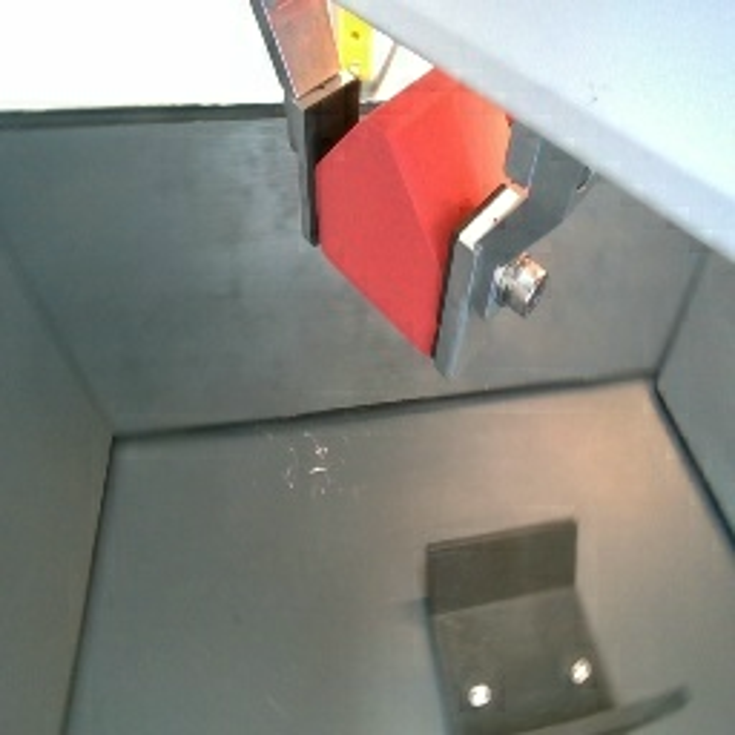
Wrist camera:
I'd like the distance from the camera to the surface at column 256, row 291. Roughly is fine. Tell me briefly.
It's roughly 16 inches from the lens.

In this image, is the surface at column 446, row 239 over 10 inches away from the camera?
Nope

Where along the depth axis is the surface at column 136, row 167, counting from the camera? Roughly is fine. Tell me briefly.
I'd estimate 15 inches.

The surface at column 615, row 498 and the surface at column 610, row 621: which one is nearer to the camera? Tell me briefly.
Closer: the surface at column 610, row 621

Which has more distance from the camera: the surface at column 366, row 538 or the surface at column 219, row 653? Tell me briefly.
It would be the surface at column 366, row 538.

